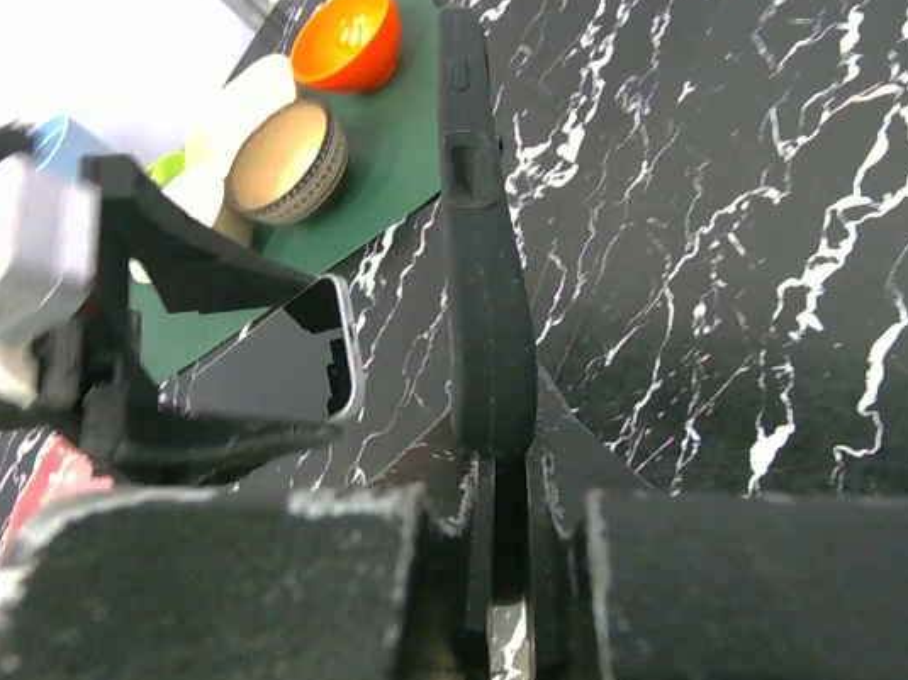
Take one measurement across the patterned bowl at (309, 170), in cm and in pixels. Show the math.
Real span ~ 10.6 cm
Opposite edges: (243, 212), (335, 120)
Span in the image = sqrt((335 - 243)**2 + (212 - 120)**2) = 130 px
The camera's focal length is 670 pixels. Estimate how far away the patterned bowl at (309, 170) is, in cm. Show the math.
Distance = focal length * real span / span in the image = 670 * 10.6 / 130 = 54.6 cm
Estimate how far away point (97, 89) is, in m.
0.731
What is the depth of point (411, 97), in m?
0.591
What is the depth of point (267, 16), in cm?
82.7
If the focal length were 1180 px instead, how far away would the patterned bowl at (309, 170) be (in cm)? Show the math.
Distance = focal length * real span / span in the image = 1180 * 10.6 / 130 = 96.2 cm
